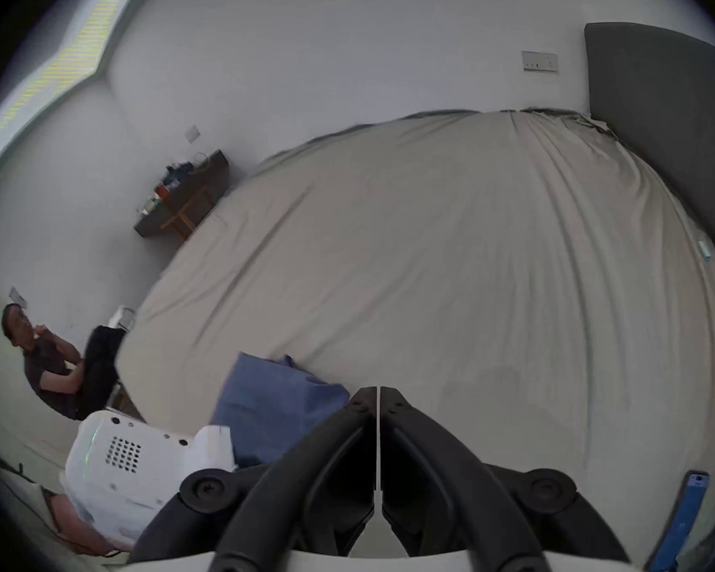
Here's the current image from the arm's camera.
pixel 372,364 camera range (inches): 12
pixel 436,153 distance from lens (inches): 25
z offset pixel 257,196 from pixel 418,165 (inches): 13
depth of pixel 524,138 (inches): 22
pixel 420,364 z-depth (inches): 11
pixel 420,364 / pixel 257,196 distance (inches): 38
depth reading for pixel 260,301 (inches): 19
